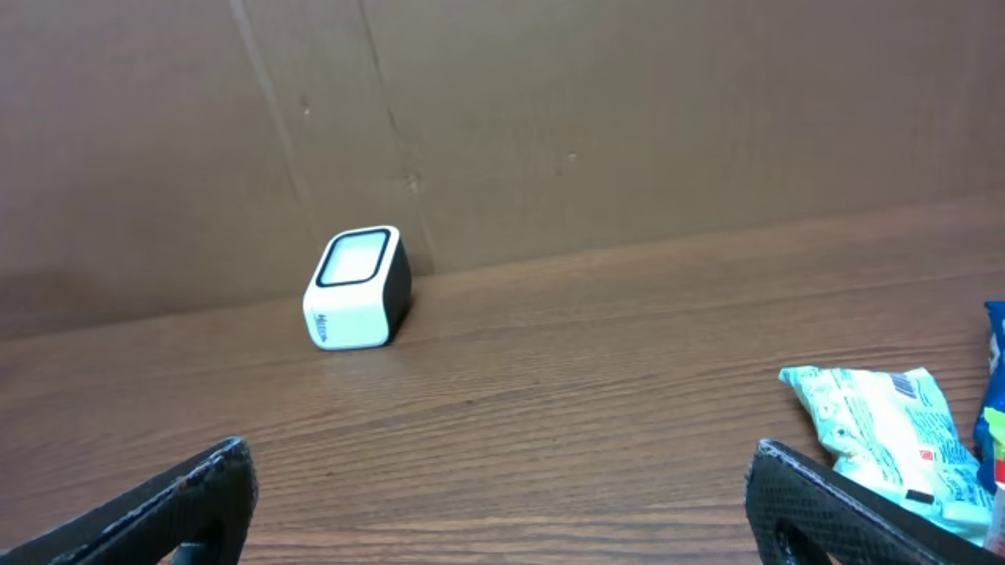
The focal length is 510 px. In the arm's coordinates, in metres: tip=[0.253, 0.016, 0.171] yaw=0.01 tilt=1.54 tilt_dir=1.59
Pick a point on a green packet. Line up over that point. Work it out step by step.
Green packet: at (881, 415)
Spot straight below the gripper: below the picture
Gap right in the picture ≈ 0.175 m
Gap up in the picture ≈ 0.139 m
Picture right, in the arm's axes = (cos(yaw), sin(yaw)) = (cos(0.01), sin(0.01)) = (1.000, 0.010)
Picture up, in the arm's axes = (-sin(yaw), cos(yaw)) = (-0.010, 1.000)
Move = gap right * picture right + gap up * picture up = 0.175 * (1.000, 0.010) + 0.139 * (-0.010, 1.000) = (0.174, 0.141) m
Target = tip + move = (0.253, 0.016) + (0.174, 0.141) = (0.427, 0.157) m
Length of the move = sqrt(0.174^2 + 0.141^2) = 0.224 m
Lined up to begin with (within 0.02 m)? 0.224 >= 0.02, so no
